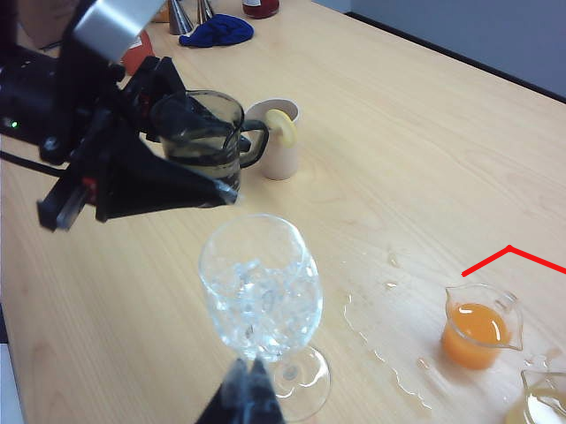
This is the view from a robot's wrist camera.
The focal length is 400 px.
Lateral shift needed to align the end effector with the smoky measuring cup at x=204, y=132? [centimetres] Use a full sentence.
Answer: Measured sideways from the fingers, the position of the smoky measuring cup at x=204, y=132 is 4.6 cm to the left.
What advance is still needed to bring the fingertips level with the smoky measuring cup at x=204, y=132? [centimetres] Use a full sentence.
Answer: Along the tool axis, the smoky measuring cup at x=204, y=132 sits beyond the tool tip by 17.4 cm.
